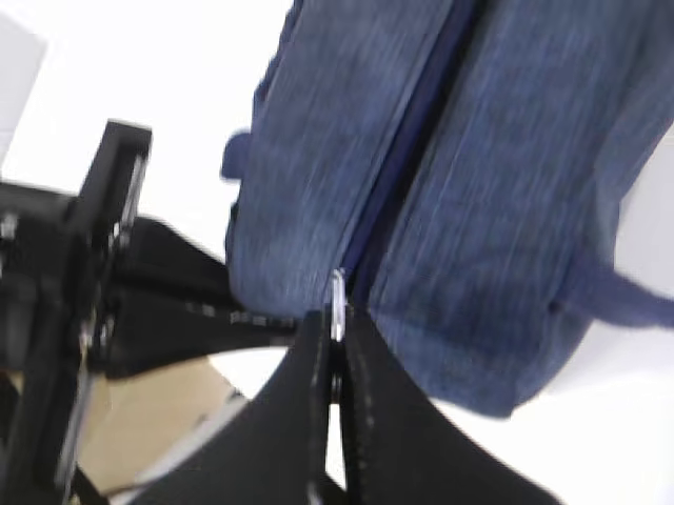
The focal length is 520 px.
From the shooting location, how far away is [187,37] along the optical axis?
0.426 m

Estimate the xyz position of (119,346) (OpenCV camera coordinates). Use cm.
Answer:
(-8.3, 4.3, 19.8)

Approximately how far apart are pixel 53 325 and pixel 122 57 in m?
0.332

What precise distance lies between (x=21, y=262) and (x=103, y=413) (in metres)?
1.190

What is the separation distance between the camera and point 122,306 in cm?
20.1

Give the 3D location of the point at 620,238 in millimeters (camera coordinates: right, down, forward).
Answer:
(168, 3, 310)

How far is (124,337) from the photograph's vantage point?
0.198m

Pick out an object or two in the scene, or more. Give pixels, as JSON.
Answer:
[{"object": "loop handle", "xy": [621, 296]}]

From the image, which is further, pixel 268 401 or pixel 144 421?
pixel 144 421

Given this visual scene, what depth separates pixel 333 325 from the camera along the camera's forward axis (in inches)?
4.20

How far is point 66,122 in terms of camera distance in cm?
46.4

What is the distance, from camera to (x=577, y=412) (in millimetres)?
306

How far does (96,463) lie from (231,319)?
1.232 meters

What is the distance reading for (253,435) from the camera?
0.232 ft

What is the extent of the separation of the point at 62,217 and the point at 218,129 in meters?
0.230

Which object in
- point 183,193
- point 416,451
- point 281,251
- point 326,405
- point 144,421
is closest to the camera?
point 416,451

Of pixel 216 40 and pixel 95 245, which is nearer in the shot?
pixel 95 245

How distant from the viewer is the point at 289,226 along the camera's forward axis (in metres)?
0.179
